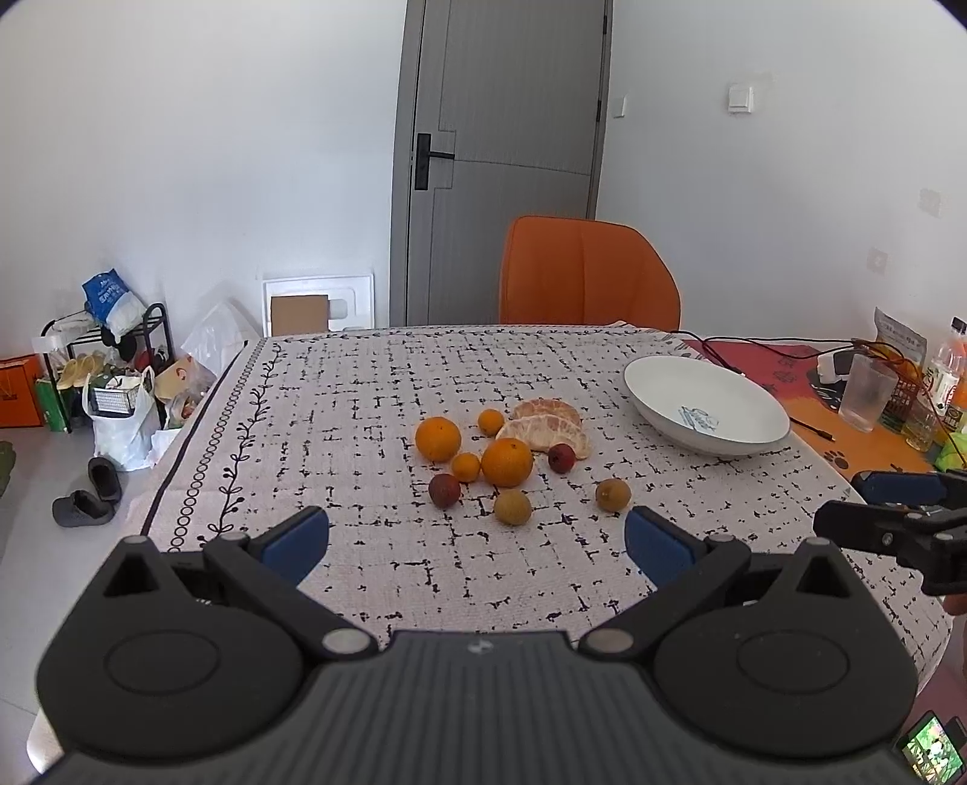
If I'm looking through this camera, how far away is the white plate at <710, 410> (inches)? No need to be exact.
Approx. 19 in
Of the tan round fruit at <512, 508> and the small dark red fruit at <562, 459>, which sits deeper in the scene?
The small dark red fruit
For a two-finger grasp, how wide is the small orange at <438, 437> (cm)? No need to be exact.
Approx. 4 cm
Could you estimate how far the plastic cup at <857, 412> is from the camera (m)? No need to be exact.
Approx. 0.50 m
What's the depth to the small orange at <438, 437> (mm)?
Approx. 372 mm
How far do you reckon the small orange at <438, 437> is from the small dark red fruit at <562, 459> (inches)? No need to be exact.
Approx. 4 in
